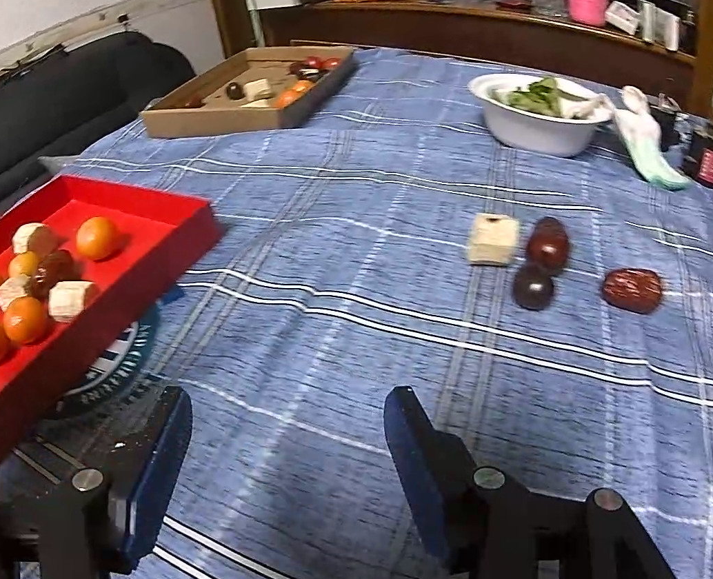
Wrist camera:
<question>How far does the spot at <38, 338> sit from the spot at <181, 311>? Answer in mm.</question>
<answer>about 108 mm</answer>
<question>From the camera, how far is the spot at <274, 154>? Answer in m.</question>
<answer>about 0.396 m</answer>
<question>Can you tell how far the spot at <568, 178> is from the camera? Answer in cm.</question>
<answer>about 33.2 cm</answer>
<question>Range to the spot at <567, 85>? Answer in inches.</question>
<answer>about 14.8 in</answer>
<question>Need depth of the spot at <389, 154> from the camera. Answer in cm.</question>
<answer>about 37.9 cm</answer>
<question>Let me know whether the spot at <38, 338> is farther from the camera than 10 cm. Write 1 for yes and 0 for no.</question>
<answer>1</answer>
